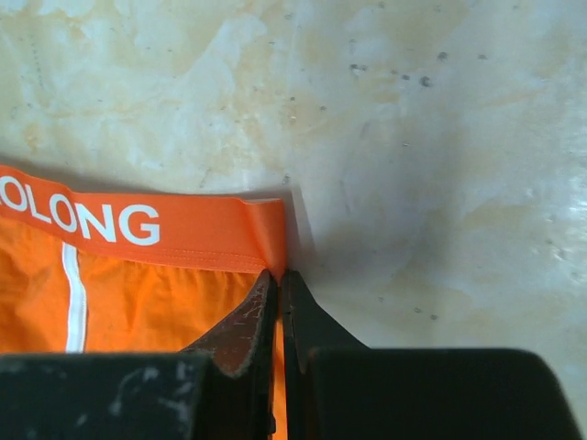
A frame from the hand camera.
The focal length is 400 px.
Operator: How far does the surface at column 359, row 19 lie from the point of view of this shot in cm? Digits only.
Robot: 11.5
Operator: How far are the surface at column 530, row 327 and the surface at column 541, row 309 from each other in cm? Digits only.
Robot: 0.7
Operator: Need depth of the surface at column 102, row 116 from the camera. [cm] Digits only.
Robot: 16.6
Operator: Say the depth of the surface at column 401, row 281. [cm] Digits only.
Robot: 13.4
